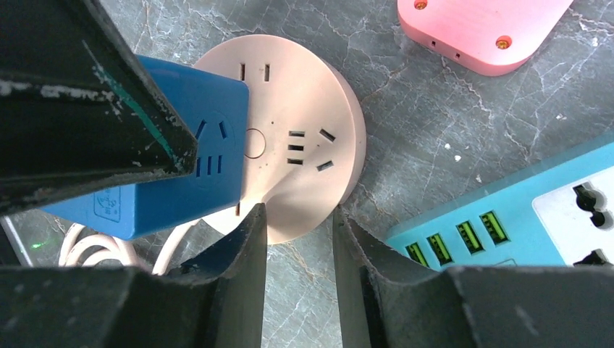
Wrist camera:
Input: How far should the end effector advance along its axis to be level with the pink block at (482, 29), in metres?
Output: 0.051 m or so.
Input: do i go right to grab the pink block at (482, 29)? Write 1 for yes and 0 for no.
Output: 1
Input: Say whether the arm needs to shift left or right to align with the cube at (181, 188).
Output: The answer is left.
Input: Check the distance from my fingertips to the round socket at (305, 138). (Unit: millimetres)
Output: Roughly 34 mm.
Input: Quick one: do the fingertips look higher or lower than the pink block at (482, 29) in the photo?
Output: The fingertips are lower in the photo.
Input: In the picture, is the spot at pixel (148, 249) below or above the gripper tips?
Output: The spot at pixel (148, 249) appears below the gripper tips in the picture.
